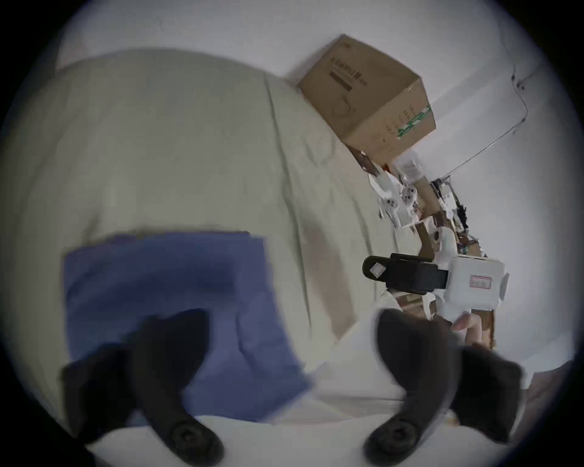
**What is the distance between the camera and the brown cardboard box at x=370, y=95?**
552 mm.

**What distance is the green printed strip at x=415, y=122 from the camera at?**
631 mm.

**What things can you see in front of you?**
I can see a folded blue cloth, a pale greenish sheet, a cardboard box, a white and black device, a hanging cable and a pile of assorted clutter.

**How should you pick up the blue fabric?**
Pinch one edge and lift gently.

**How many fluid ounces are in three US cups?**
24 fluid ounces

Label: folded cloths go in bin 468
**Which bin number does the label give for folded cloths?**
The label says folded cloths go in bin 468.

**What is the direct line distance between the brown cardboard box at x=370, y=95 and the green printed strip at x=415, y=122?**
313 mm.

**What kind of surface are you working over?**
You are working over a broad surface covered with a pale greenish cloth.

